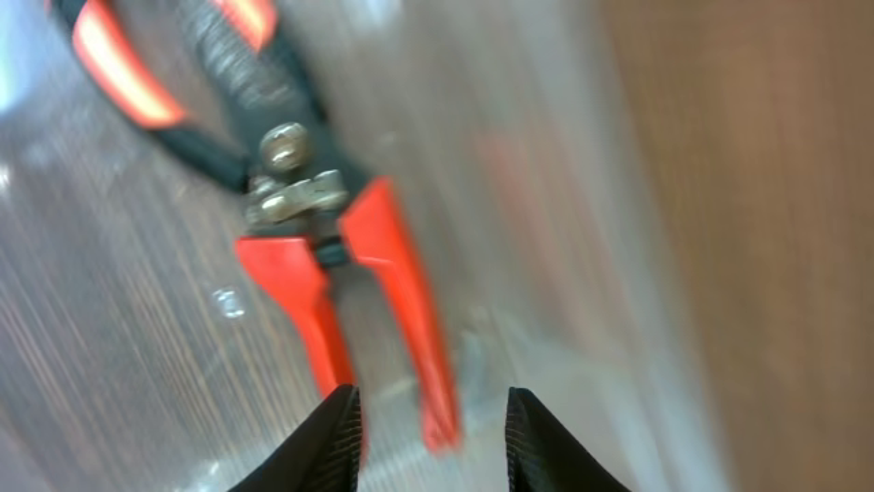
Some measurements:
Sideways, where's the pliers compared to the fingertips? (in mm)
Left: 35 millimeters.
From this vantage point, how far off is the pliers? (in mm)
139 millimeters.
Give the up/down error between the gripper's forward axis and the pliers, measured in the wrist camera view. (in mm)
Up: 23 millimeters.
